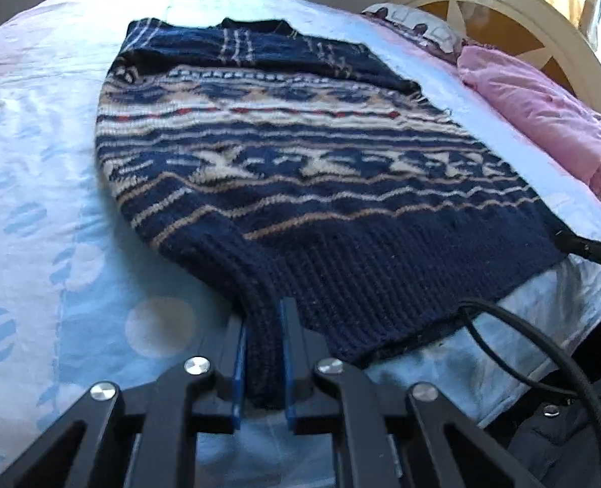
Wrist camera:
Is distance camera to pixel (471, 95) smaller than 40 centimetres? Write 1 for yes and 0 for no.
Answer:
0
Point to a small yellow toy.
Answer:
Small yellow toy not found
Does this frame include the sweater? Write 1 for yes and 0 for no.
Answer:
1
